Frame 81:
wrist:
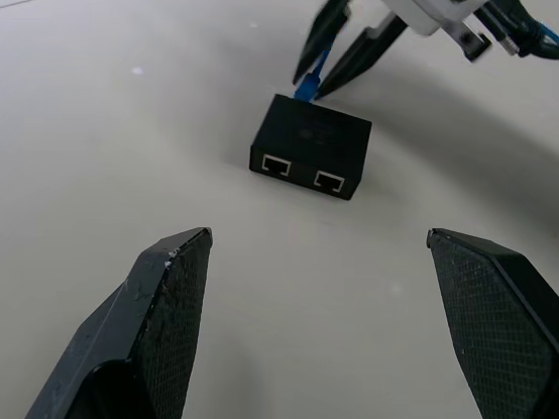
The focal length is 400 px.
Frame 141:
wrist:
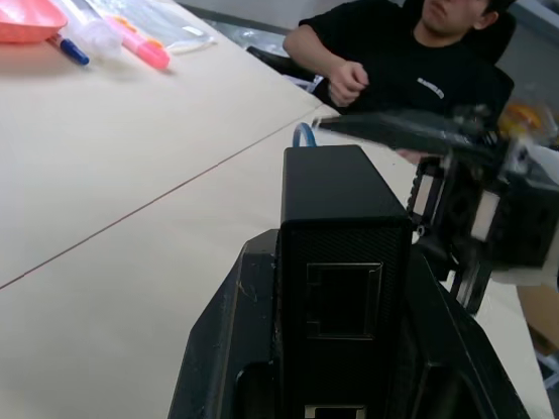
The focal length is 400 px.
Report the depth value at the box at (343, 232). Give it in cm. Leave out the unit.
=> 6.2
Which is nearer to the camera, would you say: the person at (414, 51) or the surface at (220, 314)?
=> surface at (220, 314)
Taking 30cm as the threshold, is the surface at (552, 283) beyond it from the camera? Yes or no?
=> no
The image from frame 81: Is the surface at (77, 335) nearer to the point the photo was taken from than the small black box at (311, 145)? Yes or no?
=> yes
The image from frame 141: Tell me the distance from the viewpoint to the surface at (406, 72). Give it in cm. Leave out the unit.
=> 100.5
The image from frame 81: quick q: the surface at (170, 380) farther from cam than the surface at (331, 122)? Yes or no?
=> no
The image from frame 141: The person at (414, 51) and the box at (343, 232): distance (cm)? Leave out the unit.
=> 108.4
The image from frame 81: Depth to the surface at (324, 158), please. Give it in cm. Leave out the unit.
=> 19.5
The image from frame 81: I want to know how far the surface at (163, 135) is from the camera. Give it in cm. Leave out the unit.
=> 20.3
